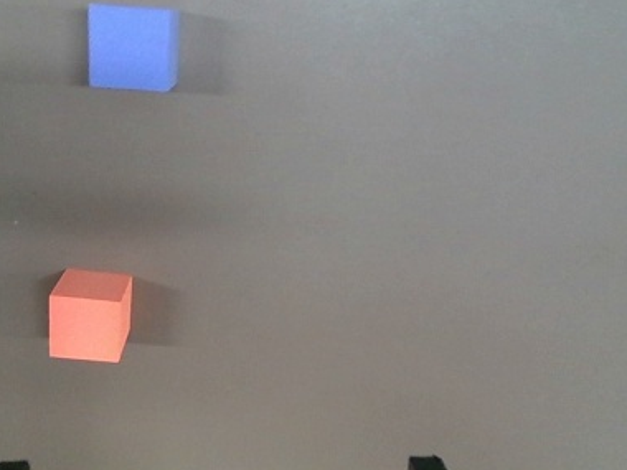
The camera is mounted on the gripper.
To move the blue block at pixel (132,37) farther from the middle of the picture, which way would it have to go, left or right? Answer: left
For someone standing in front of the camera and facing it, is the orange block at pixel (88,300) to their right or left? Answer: right
